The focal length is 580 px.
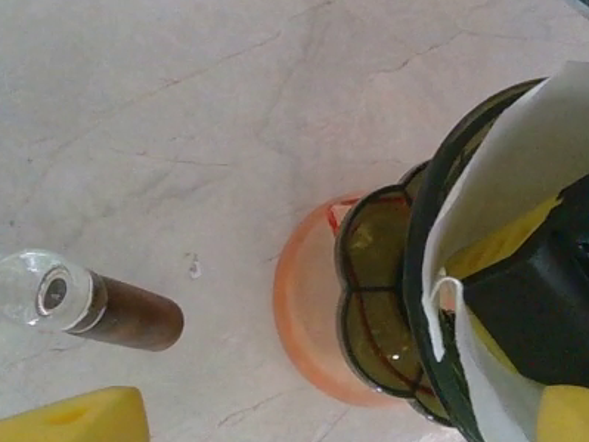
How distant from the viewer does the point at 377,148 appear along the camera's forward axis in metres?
0.31

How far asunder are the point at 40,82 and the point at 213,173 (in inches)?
3.51

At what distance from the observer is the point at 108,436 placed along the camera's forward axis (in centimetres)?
8.3

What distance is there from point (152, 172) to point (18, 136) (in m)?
0.06

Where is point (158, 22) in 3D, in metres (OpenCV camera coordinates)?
(-0.067, -0.099, 0.290)

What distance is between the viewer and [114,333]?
7.75 inches

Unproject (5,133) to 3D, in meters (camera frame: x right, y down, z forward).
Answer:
(-0.130, -0.039, 0.268)

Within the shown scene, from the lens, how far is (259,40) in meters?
0.30

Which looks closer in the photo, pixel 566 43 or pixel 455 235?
pixel 455 235

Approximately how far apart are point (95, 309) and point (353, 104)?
181 millimetres

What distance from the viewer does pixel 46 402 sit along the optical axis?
0.846 ft

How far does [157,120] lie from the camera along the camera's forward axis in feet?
0.93

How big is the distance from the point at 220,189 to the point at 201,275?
0.139 ft

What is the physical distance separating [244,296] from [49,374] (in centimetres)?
9.0

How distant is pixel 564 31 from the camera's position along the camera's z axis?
35.0 centimetres

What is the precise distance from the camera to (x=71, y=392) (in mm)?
261

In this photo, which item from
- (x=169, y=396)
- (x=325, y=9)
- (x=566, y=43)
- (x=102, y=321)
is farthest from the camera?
(x=566, y=43)

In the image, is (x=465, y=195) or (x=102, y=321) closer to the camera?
(x=465, y=195)

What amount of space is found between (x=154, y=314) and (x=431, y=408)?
4.09 inches

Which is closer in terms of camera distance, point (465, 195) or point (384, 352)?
point (465, 195)

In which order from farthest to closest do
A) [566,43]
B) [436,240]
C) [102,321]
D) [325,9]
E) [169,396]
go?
1. [566,43]
2. [325,9]
3. [169,396]
4. [102,321]
5. [436,240]

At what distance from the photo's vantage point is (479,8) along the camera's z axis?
33.7 cm

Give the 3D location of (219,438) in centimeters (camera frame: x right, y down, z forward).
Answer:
(-3.4, 9.9, 27.2)
